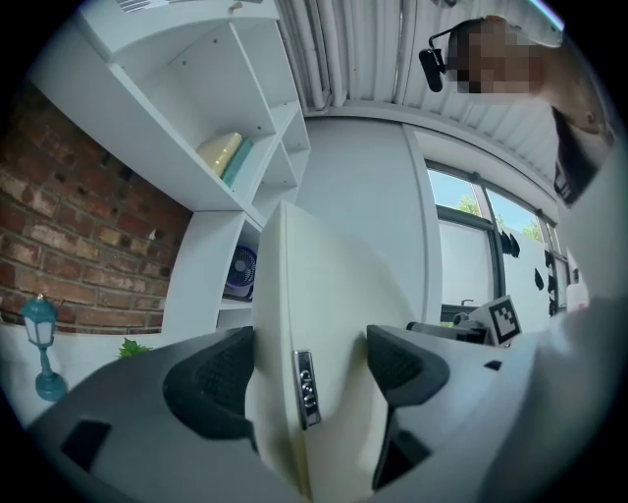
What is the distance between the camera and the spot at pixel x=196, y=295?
12.8 in
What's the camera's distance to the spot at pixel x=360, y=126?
44.9 in
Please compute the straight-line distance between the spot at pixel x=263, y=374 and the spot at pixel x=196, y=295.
15.2 in
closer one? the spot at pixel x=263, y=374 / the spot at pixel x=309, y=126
The spot at pixel x=263, y=374
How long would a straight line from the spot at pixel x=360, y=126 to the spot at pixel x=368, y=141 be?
11.5 in
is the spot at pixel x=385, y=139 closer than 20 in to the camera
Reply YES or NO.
NO
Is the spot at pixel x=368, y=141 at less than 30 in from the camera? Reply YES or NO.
NO
